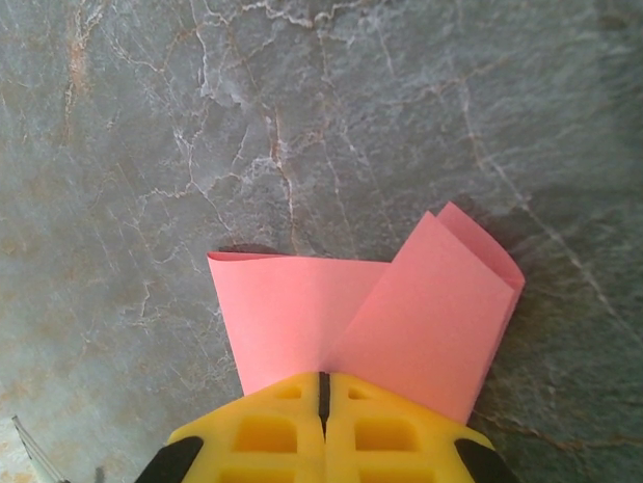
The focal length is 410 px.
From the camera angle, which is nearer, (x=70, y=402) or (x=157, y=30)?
(x=157, y=30)

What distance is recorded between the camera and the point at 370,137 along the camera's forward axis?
0.066m

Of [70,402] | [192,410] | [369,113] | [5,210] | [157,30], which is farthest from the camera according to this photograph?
[70,402]

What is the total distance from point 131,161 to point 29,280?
18.9cm

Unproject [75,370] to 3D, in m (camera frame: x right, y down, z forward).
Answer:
(-0.153, 0.080, 0.254)

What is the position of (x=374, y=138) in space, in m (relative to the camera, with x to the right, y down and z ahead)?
(0.009, -0.017, 0.066)

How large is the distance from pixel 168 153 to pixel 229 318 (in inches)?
1.84

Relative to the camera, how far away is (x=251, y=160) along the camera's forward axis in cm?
8.6

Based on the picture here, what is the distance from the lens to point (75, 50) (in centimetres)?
12.0

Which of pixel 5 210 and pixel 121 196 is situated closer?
pixel 121 196

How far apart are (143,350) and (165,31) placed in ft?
0.404

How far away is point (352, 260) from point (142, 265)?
0.298 ft

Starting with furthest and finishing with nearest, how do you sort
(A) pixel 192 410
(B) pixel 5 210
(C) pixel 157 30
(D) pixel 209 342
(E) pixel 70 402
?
(E) pixel 70 402 > (B) pixel 5 210 > (A) pixel 192 410 > (D) pixel 209 342 > (C) pixel 157 30

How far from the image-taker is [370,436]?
7.2cm

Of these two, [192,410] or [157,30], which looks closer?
[157,30]

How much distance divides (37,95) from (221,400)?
0.128 meters

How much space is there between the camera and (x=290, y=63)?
0.235 feet

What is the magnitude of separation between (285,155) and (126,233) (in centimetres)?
8.5

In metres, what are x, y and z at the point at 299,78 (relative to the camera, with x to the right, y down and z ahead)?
(-0.004, -0.029, 0.071)

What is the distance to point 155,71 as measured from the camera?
0.321 ft

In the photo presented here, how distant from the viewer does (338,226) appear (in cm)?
7.7

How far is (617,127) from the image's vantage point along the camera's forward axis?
0.045m

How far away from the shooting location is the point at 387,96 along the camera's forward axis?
62mm
